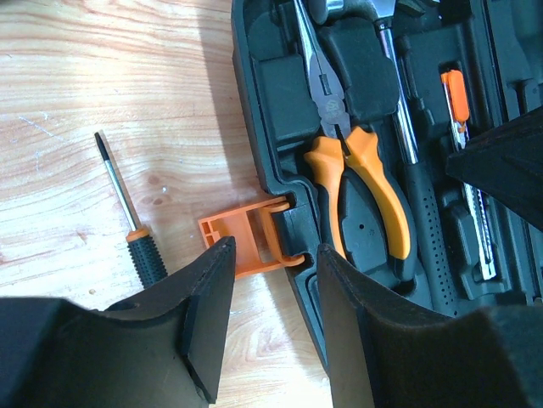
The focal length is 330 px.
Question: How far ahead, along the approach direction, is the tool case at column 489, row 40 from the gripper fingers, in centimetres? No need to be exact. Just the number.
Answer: 12

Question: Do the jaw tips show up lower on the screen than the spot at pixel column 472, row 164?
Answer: Yes

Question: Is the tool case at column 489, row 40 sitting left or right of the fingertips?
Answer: right

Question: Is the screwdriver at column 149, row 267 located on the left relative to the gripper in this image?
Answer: Yes

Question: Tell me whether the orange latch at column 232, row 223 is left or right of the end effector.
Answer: left

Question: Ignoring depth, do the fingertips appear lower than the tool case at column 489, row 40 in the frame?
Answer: Yes

